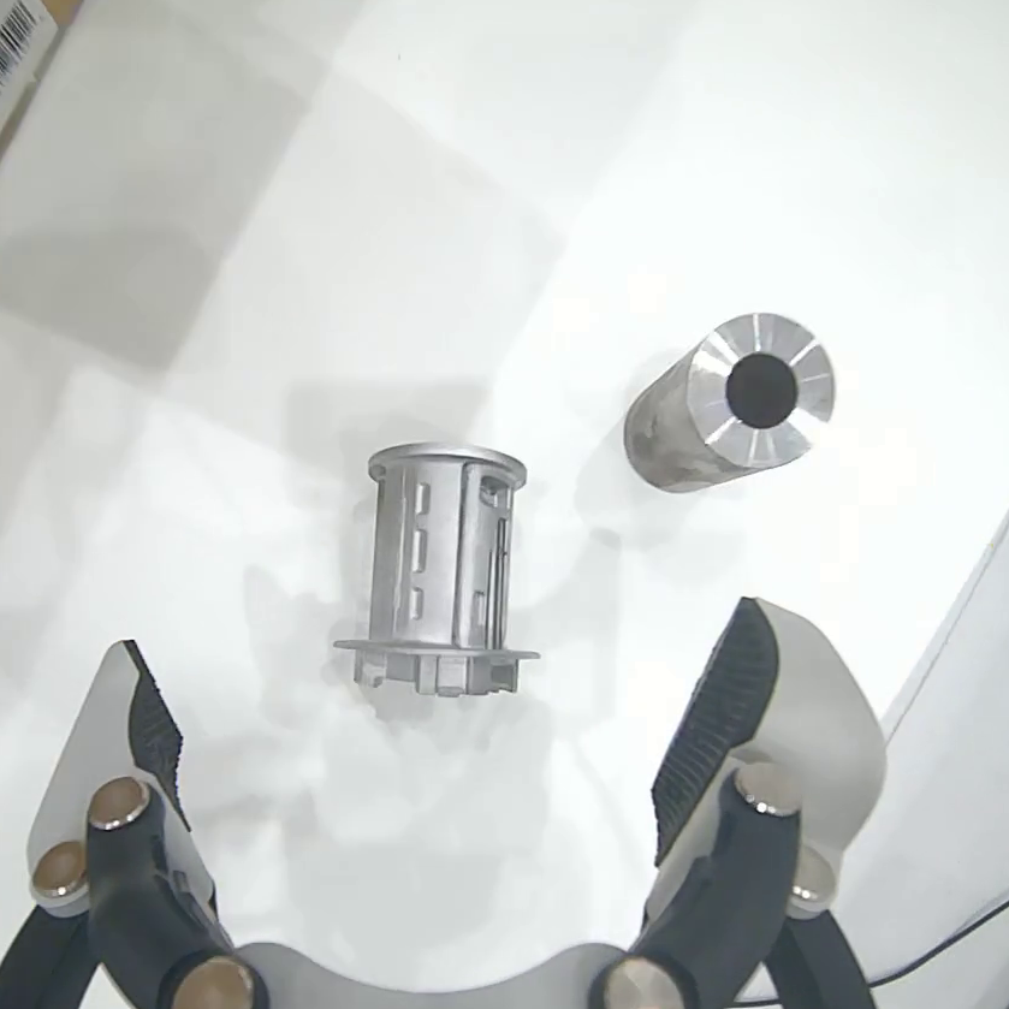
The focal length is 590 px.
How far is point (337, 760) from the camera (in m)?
0.20
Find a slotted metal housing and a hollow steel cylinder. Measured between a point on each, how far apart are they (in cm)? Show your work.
Slotted metal housing: pixel (438, 565), depth ≈ 15.4 cm
Hollow steel cylinder: pixel (731, 401), depth ≈ 13.9 cm
Difference in the image plane ≈ 8.2 cm
Depth difference = 15.4 − 13.9 = 1.5 cm
Straight-line distance = √(difference in the image plane² + depth difference²) = √(8.2² + 1.5²) = 8.3 cm
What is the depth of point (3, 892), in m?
0.21
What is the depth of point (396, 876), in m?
0.21
